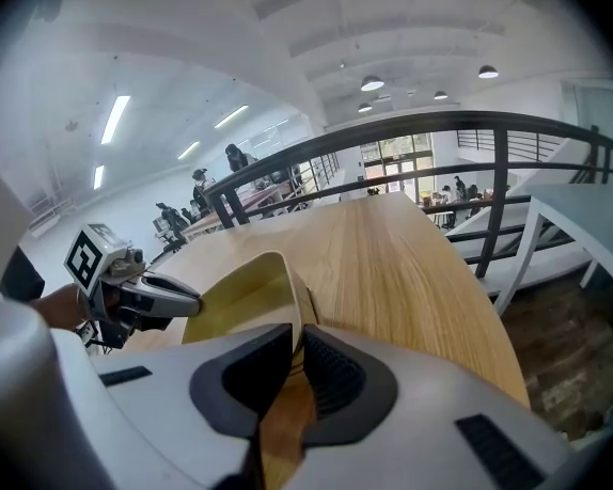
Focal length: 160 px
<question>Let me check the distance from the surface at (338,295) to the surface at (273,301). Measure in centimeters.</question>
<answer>11.5 cm</answer>
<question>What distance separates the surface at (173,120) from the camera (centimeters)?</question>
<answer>293.6 cm</answer>
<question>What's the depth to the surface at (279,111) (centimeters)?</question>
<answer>406.4 cm</answer>
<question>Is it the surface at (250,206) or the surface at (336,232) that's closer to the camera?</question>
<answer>The surface at (336,232)</answer>
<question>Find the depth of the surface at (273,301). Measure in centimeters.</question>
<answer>16.1 cm</answer>
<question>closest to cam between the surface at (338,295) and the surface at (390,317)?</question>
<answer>The surface at (390,317)</answer>
